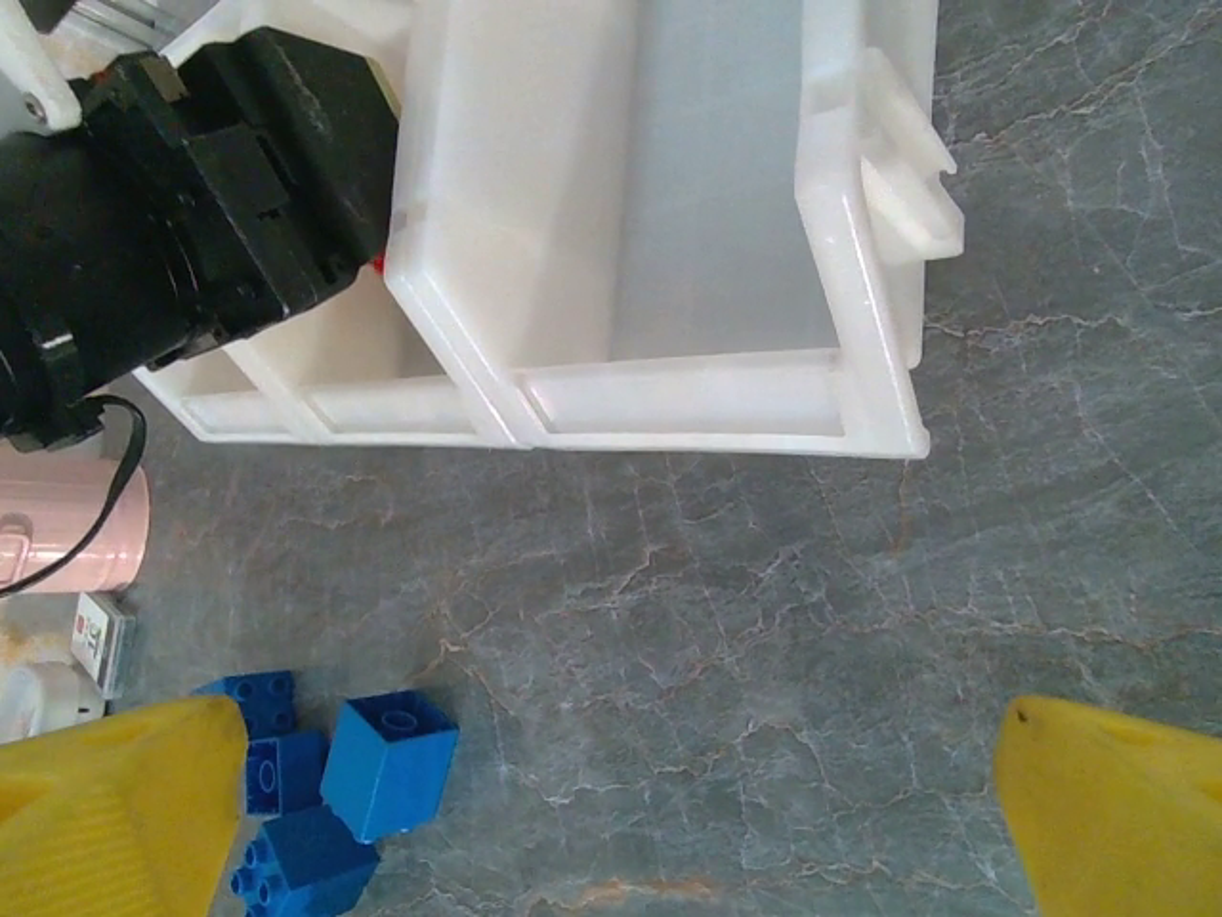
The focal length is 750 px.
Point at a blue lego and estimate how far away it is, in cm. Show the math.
Pixel: (302, 868)
Edge pixels: (243, 861), (379, 861)
Apparent size = 379 - 243 = 136 px
Real size ≈ 5.1 cm
Depth = focal length * real size / apparent size = 750 * 5.1 / 136 = 28.1 cm
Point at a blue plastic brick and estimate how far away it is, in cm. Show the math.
Pixel: (392, 746)
Edge pixels: (331, 751), (444, 781)
Apparent size = sqrt((444 - 331)^2 + (781 - 751)^2) = 117 px
Real size ≈ 4.3 cm
Depth = focal length * real size / apparent size = 750 * 4.3 / 117 = 27.6 cm
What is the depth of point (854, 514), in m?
0.19
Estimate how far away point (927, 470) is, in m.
0.18
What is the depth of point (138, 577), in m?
0.50
